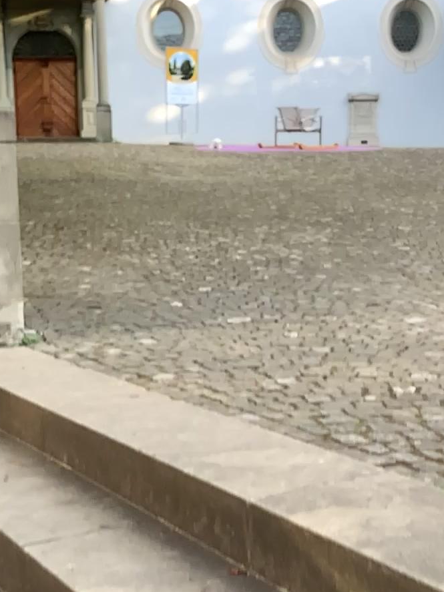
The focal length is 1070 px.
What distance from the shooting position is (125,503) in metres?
2.55

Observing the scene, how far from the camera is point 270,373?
11.3 ft

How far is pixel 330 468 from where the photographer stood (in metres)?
2.17

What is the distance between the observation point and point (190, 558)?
2160mm

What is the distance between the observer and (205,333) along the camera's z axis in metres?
3.97
